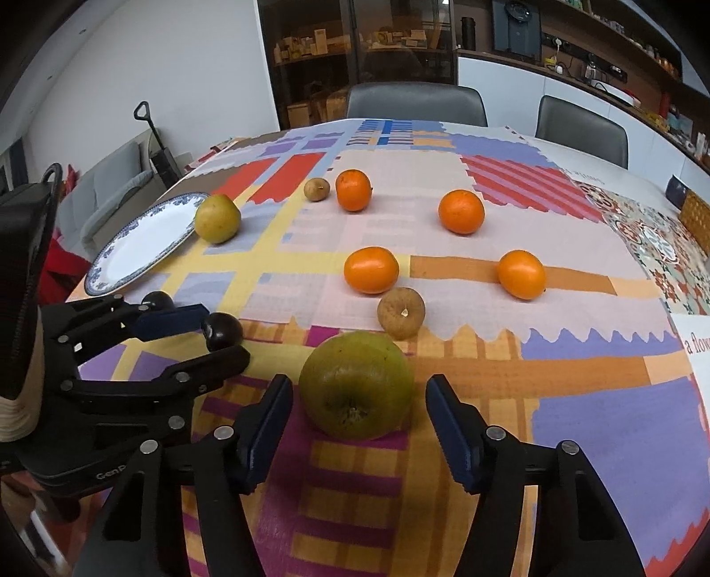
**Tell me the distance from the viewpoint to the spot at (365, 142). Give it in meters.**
0.419m.

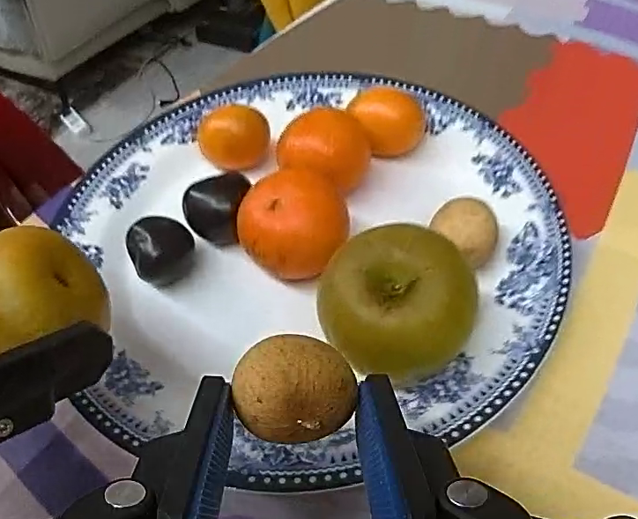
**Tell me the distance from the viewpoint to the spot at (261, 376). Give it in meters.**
0.113m.

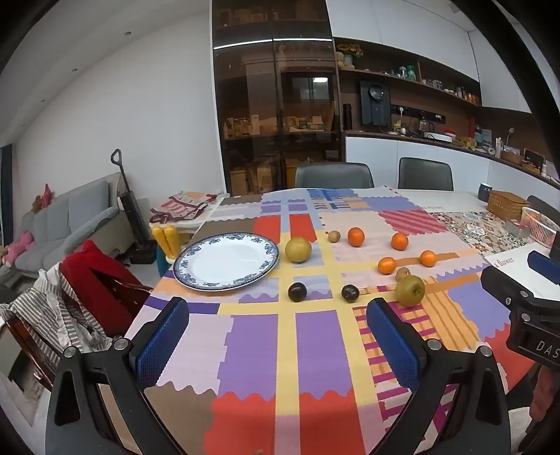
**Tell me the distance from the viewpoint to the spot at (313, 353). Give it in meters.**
0.234m.

